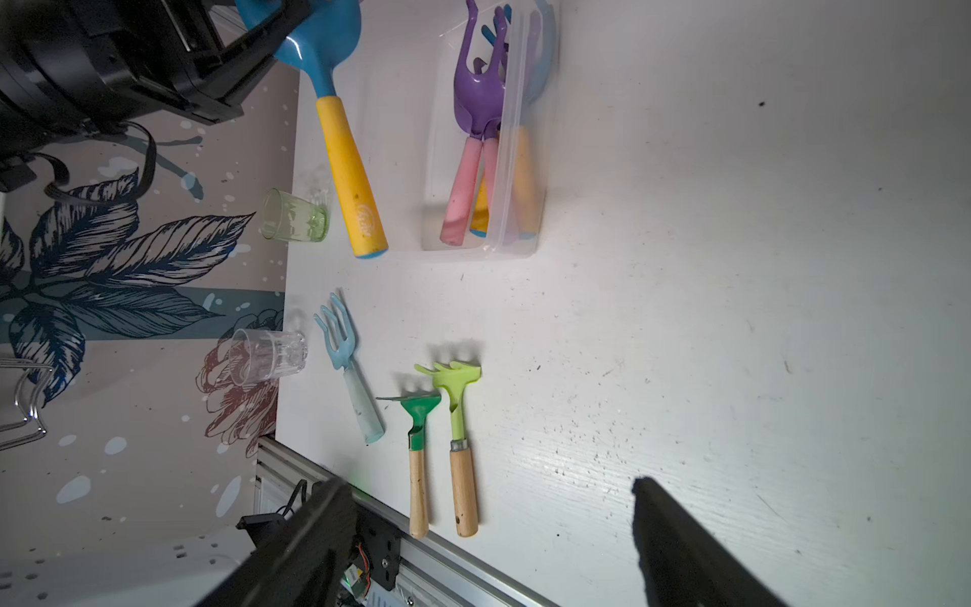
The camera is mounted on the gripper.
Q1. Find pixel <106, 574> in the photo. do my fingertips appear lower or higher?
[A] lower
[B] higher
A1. B

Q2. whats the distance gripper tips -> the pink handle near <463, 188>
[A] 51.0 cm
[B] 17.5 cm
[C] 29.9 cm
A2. C

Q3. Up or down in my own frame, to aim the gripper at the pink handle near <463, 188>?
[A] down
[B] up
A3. B

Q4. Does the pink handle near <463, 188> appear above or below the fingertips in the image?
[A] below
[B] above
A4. B

